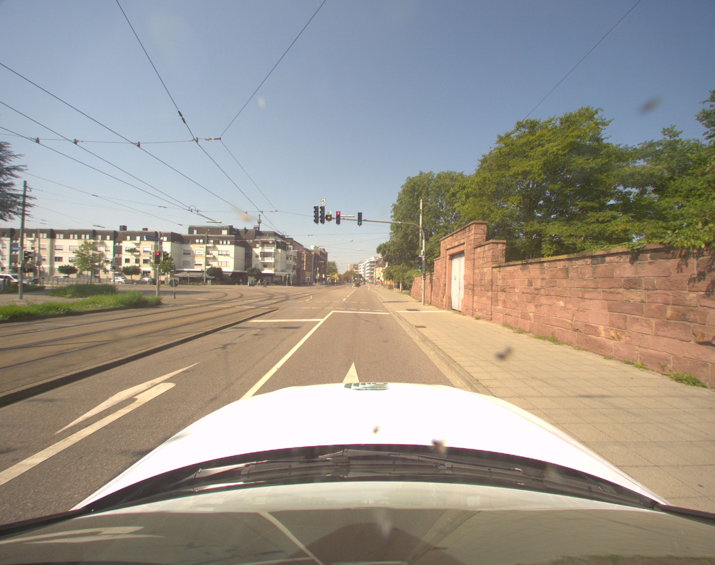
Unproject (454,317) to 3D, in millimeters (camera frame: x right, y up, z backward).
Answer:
(3622, -1442, -10548)

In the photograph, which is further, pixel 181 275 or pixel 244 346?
pixel 181 275

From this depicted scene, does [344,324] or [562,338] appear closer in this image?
[562,338]

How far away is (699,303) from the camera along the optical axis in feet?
11.7

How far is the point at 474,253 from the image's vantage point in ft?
35.6

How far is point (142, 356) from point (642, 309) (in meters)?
9.18

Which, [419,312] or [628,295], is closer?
[628,295]

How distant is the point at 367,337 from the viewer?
733 centimetres

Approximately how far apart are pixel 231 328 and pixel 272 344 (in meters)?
3.10

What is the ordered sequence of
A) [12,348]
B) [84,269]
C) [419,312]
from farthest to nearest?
1. [84,269]
2. [419,312]
3. [12,348]

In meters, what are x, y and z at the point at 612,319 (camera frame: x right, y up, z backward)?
(4.50, -0.68, -4.81)

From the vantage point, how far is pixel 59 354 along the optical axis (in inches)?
211

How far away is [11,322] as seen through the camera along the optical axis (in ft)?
28.2

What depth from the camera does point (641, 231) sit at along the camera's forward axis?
460 inches

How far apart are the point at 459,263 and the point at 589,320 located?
8.07 meters

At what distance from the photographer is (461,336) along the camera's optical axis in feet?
22.5

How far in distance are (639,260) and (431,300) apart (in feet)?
44.6

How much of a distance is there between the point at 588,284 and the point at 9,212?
41363 millimetres

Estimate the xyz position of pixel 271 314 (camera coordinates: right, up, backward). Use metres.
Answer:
(-4.19, -1.52, -12.32)

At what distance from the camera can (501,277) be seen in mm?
8796

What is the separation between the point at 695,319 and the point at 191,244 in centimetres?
8045

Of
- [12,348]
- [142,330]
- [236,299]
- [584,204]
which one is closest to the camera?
[12,348]

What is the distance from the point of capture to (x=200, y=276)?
65311 millimetres
